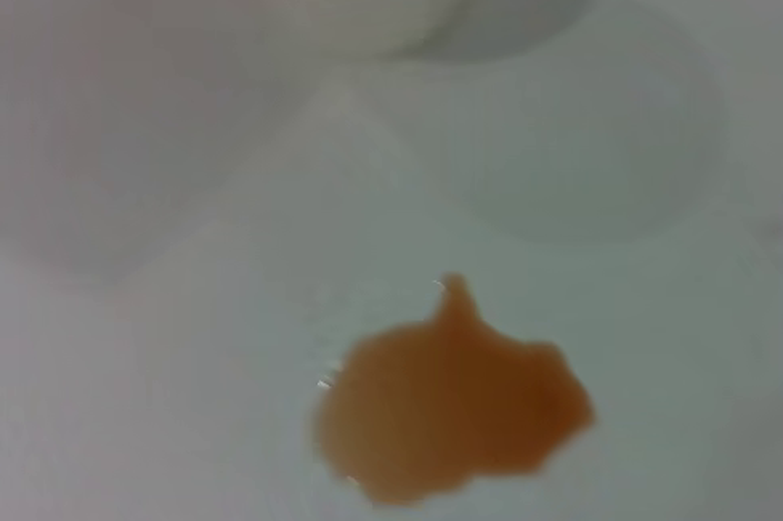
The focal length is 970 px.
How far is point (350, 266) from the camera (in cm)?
23.8
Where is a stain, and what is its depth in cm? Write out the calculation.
Location: (442, 401)
Opposite edges: (353, 480), (534, 341)
Span in pixels = sqrt((534 - 353)^2 + (480 - 341)^2) = 228 px
Physical span ≈ 5.3 cm
Depth = focal length * physical span / span in pixels = 970 * 5.3 / 228 = 22.5 cm
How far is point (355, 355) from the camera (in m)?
0.231
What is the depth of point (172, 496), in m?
0.221
